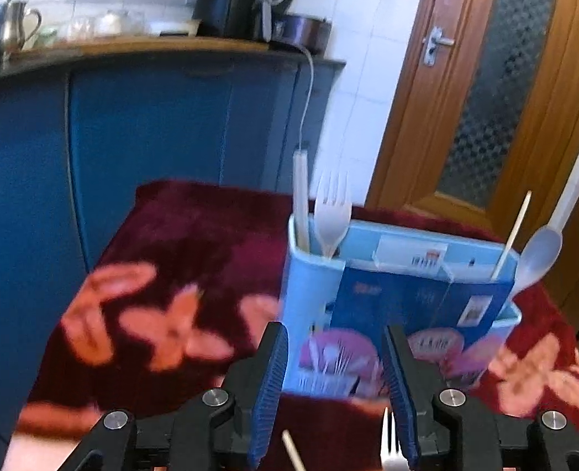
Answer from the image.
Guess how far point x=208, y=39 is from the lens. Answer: It's roughly 27.5 inches from the lens.
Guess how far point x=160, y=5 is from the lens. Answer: It's roughly 38.4 inches from the lens.
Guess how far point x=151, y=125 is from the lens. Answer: It's roughly 25.0 inches from the lens.
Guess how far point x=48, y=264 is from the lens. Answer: It's roughly 20.0 inches from the lens.
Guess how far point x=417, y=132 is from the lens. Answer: It's roughly 53.4 inches from the lens.
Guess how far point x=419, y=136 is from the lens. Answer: It's roughly 53.6 inches from the lens.
